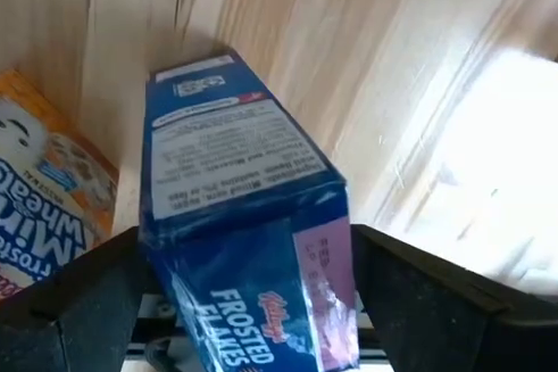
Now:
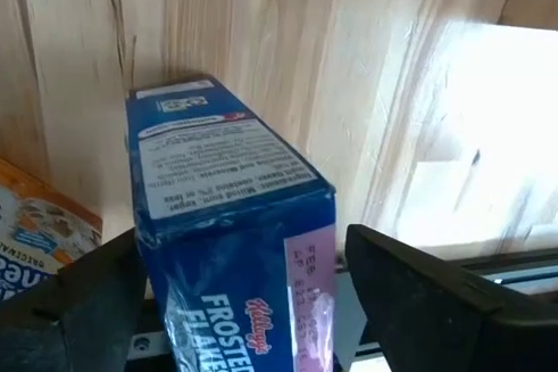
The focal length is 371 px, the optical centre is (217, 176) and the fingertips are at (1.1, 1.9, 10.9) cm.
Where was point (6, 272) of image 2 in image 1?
[28, 200]
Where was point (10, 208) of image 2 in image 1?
[38, 139]
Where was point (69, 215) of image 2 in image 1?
[91, 160]
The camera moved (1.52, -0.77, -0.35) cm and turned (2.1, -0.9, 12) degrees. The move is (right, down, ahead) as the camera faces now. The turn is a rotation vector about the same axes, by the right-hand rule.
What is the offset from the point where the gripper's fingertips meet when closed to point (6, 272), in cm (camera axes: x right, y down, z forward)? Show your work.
Same point in image 1: (28, 200)
Lens distortion: small
Corrected for the turn = (28, 200) rotated by (-2.1, 0.9, -12) degrees = (45, 251)
Shift in x = 45 - 6 = 39 px
Pixels from centre = 45 - 217 = -172 px
Depth = (focal length * move right - pixels from centre * move ahead) / shift = (371 * 1.52 - (-172) * (-0.35)) / 39 = (563.92 - 60.2) / 39 = 503.72 / 39 = 12.9 cm
Right of the camera = (x - centre x) * depth / focal length = (6 - 217) * 12.9 / 371 = -7.3 cm
Down from the camera = (y - centre y) * depth / focal length = (272 - 176) * 12.9 / 371 = 3.3 cm
From the fingertips = (right, down, depth) - fingertips = (-7.3, 3.3, 12.9) - (1.1, 1.9, 10.9) = (-8.4, 1.4, 2.0) cm
Between the fingers? no
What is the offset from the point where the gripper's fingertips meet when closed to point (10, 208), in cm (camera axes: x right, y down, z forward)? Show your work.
Same point in image 1: (38, 139)
Lens distortion: small
Corrected for the turn = (38, 139) rotated by (-2.1, 0.9, -12) degrees = (43, 190)
Shift in x = 43 - 10 = 33 px
Pixels from centre = 43 - 217 = -174 px
Depth = (focal length * move right - pixels from centre * move ahead) / shift = (371 * 1.52 - (-174) * (-0.35)) / 33 = (563.92 - 60.9) / 33 = 503.02 / 33 = 15.2 cm
Right of the camera = (x - centre x) * depth / focal length = (10 - 217) * 15.2 / 371 = -8.5 cm
Down from the camera = (y - centre y) * depth / focal length = (208 - 176) * 15.2 / 371 = 1.3 cm
From the fingertips = (right, down, depth) - fingertips = (-8.5, 1.3, 15.2) - (1.1, 1.9, 10.9) = (-9.6, -0.6, 4.3) cm
Between the fingers? no
